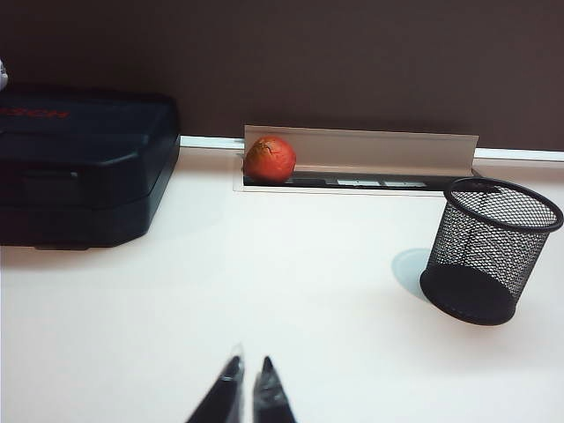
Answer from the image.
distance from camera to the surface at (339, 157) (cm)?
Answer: 63.1
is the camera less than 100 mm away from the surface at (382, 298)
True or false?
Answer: False.
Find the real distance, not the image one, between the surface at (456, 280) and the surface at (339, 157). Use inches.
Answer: 12.8
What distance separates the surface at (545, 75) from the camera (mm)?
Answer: 627
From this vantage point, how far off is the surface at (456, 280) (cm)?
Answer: 34.6
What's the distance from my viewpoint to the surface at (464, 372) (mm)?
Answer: 292
